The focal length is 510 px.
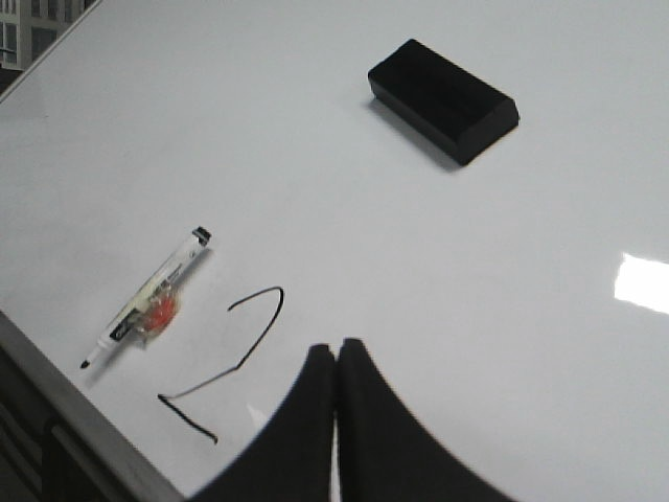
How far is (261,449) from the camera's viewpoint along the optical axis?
0.073 metres

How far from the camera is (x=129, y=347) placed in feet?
1.319

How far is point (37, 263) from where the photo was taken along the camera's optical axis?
51.0 centimetres

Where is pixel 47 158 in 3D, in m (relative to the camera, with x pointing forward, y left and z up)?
(0.615, 0.347, 0.097)

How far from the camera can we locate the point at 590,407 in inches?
10.16

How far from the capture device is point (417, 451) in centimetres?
7.2

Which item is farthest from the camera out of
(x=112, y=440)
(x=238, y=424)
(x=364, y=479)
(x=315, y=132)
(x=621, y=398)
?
(x=315, y=132)

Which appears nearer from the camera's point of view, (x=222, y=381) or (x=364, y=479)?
(x=364, y=479)

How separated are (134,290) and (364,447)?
402 mm

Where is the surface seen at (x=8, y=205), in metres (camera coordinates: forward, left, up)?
(0.591, 0.377, 0.040)

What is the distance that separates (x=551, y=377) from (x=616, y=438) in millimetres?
40

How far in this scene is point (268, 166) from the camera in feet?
1.483

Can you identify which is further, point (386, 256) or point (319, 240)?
point (319, 240)

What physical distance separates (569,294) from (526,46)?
213 mm

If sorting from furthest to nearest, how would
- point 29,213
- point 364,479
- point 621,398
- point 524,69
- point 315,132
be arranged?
point 29,213 → point 315,132 → point 524,69 → point 621,398 → point 364,479

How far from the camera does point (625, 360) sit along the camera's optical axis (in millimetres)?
263

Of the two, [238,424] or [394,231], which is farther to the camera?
[394,231]

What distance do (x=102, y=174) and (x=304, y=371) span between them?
1.718 ft

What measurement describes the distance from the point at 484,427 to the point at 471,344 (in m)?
0.046

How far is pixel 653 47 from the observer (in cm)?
35.4

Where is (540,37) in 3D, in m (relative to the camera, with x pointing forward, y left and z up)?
(0.401, -0.157, 0.158)

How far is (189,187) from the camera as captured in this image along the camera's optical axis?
480 millimetres

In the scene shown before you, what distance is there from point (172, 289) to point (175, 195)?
0.362ft
